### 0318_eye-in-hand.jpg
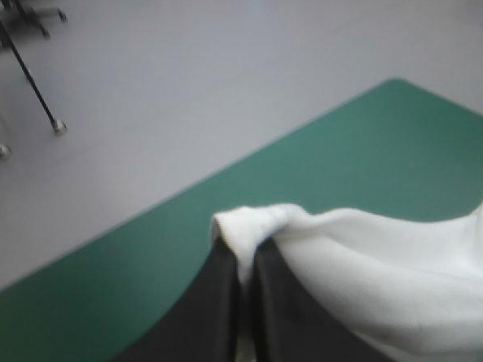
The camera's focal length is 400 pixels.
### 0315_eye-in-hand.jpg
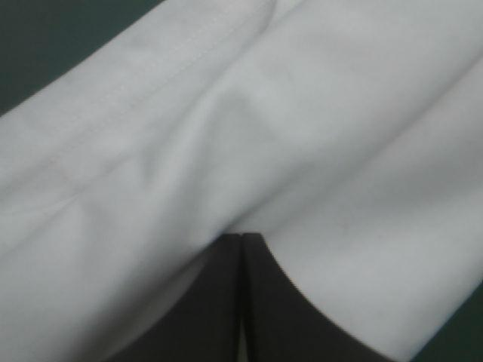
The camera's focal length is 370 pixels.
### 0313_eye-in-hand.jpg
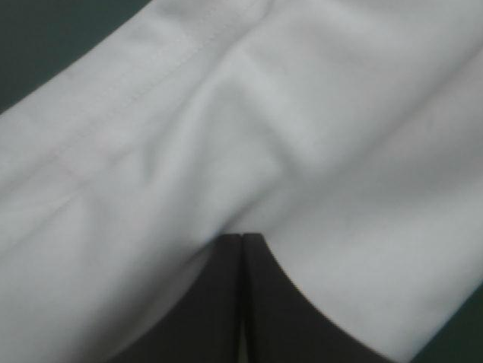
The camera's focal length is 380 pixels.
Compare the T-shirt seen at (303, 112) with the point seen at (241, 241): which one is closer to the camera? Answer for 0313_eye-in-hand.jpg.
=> the point
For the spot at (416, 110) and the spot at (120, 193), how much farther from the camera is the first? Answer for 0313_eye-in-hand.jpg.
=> 0.03m
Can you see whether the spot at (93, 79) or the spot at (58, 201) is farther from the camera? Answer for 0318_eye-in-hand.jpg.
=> the spot at (93, 79)
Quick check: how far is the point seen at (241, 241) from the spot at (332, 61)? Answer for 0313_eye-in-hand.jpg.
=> 0.08m
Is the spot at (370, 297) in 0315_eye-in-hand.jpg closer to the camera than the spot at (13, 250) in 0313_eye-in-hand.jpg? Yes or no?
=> no
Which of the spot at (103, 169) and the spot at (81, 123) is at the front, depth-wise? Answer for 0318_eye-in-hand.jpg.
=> the spot at (103, 169)
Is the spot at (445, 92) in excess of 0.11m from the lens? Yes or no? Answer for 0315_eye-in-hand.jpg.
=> yes
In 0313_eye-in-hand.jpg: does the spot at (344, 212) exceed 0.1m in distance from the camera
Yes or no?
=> yes
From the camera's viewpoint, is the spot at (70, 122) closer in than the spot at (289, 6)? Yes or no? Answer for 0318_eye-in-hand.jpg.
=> yes
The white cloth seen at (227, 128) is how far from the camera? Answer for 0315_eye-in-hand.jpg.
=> 0.13m
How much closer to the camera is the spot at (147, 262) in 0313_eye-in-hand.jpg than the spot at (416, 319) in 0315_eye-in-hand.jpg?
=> 0.02m
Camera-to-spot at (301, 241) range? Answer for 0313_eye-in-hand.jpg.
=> 0.13m
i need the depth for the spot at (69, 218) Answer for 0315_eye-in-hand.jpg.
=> 0.12m
